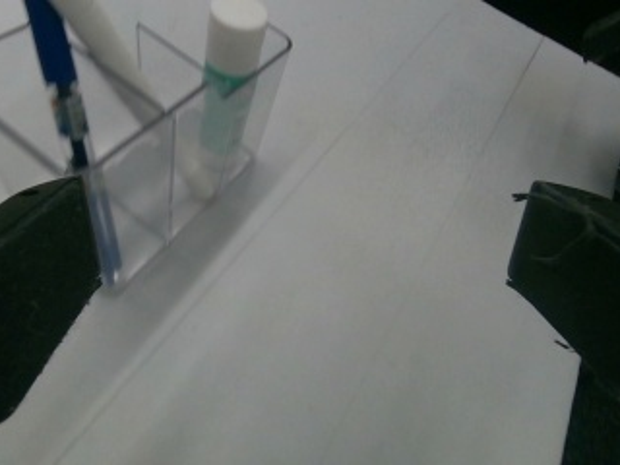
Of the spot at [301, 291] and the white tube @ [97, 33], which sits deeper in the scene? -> spot at [301, 291]
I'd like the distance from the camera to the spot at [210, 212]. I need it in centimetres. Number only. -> 23.9
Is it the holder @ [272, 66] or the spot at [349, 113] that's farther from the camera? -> spot at [349, 113]
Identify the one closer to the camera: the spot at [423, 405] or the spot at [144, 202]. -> spot at [144, 202]
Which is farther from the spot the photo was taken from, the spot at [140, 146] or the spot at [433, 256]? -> spot at [433, 256]
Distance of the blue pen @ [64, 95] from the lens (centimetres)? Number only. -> 15.2
